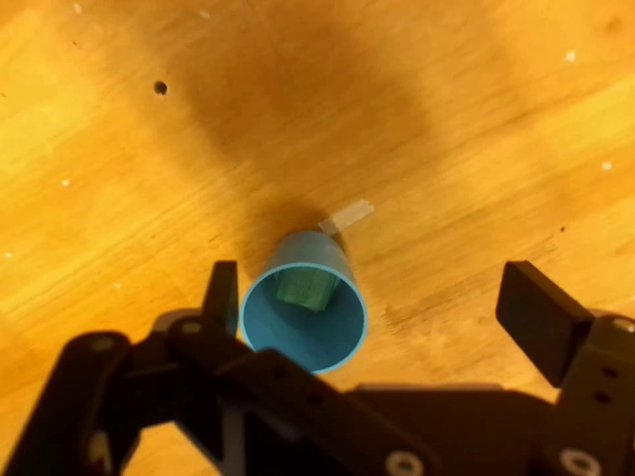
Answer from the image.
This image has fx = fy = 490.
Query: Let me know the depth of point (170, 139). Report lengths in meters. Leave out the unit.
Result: 0.334
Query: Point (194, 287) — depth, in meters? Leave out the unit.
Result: 0.377
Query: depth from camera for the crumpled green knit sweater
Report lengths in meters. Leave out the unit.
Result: not in frame
